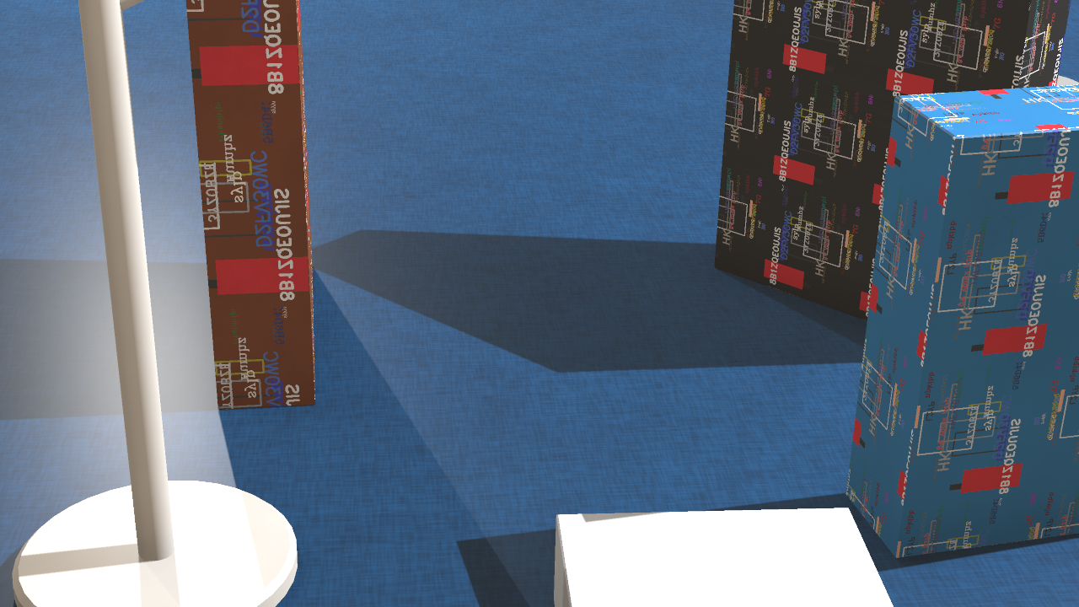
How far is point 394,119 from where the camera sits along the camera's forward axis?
4.383ft

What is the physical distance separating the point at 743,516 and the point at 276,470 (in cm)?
25.8

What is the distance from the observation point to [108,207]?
647 mm

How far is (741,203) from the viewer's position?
1035 mm

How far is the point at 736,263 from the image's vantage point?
1053mm

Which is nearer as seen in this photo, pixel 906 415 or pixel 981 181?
pixel 981 181

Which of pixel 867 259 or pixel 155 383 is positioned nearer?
pixel 155 383

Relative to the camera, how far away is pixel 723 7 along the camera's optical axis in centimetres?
169.4

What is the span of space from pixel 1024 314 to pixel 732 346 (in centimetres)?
26.8

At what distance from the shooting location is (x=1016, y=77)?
877 millimetres

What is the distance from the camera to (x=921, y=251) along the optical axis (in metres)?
0.70

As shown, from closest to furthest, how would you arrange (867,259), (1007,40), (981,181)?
(981,181), (1007,40), (867,259)

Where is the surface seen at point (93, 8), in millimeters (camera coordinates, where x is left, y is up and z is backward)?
(174, 115, -610)

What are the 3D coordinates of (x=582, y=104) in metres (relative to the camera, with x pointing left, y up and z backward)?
(-0.038, 0.176, -1.383)

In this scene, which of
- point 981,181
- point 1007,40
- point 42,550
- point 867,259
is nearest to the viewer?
point 981,181

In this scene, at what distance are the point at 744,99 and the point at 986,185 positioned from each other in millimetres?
341

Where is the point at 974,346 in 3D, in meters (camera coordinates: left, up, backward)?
(-0.199, -0.020, -0.716)

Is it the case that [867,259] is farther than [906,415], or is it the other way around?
[867,259]

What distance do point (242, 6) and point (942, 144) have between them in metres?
0.35

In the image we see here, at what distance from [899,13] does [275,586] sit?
489 mm

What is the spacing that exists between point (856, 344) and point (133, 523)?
455 mm

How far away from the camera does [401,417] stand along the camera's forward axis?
0.87 metres

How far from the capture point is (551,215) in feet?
3.77
